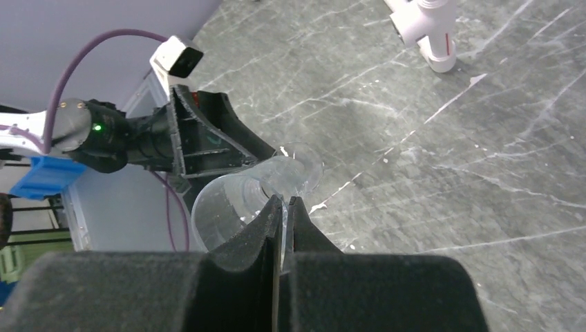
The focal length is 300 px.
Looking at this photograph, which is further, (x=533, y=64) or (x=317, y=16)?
(x=317, y=16)

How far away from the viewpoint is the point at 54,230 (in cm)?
177.8

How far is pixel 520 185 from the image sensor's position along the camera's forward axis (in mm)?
371

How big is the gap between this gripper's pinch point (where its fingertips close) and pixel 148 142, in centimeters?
27.7

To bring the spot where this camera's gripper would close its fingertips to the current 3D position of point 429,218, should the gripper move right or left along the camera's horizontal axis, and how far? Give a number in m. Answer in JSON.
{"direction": "right", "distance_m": 0.189}

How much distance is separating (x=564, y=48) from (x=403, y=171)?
9.53 inches

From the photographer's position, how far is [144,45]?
70.7cm

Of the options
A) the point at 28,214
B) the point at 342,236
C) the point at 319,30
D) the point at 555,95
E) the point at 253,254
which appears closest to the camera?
the point at 253,254

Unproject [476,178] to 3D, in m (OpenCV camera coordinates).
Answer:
(0.236, 0.018, 0.395)

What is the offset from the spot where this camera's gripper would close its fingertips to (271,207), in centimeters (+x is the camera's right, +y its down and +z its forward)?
(-0.5, -0.1, -2.6)

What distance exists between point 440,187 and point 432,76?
0.528ft

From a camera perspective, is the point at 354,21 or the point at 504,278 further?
the point at 354,21

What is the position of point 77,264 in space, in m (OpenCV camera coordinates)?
(-0.024, 0.011, 0.033)

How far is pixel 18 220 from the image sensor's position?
1.763m

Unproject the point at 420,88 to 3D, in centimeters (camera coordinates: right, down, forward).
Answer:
(18.0, -11.2, 44.1)

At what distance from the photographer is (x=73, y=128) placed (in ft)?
1.027

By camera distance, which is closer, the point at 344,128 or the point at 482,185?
the point at 482,185

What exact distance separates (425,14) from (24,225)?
2.386 metres

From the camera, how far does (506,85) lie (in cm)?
38.9

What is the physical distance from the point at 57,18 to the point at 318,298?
0.768 meters

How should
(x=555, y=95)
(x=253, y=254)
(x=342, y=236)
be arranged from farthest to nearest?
(x=342, y=236) → (x=555, y=95) → (x=253, y=254)

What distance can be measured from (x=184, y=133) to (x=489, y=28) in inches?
16.58

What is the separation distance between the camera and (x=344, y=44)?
1.672 ft

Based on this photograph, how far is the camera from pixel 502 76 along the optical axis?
0.391 m

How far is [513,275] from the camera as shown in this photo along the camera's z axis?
0.365 meters

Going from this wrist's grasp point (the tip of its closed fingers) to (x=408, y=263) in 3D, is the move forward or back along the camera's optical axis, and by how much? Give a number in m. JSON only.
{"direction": "back", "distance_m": 0.117}

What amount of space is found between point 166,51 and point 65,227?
7.000ft
